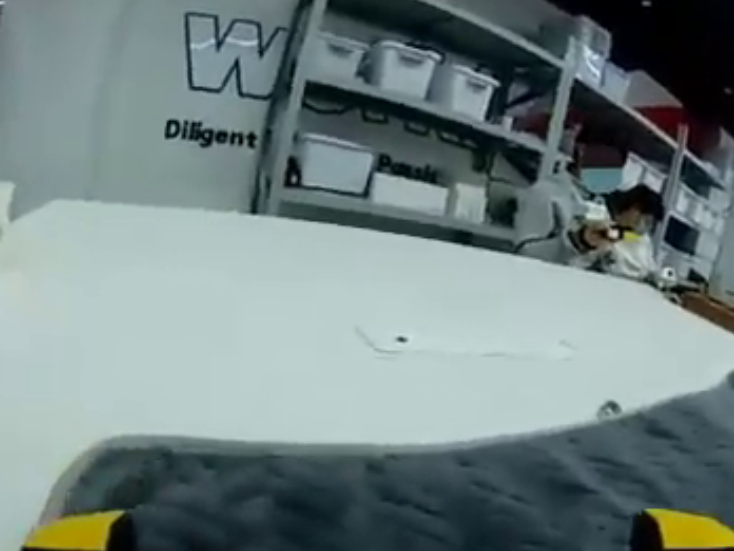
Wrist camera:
**Question:** Check which of point (x=412, y=174) and point (x=306, y=112) is farther from the camera. Return JSON.
**Answer:** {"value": "point (x=412, y=174)"}

**Question:** Check which of point (x=513, y=260) and point (x=55, y=224) is farther from the camera. Return JSON.
**Answer:** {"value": "point (x=513, y=260)"}

**Question:** Check which of point (x=344, y=446) and point (x=496, y=345) is farther from the camera. Return JSON.
**Answer:** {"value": "point (x=496, y=345)"}

**Question:** depth from camera for point (x=471, y=391)
(in meters) Return JSON.
**Answer:** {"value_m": 0.32}

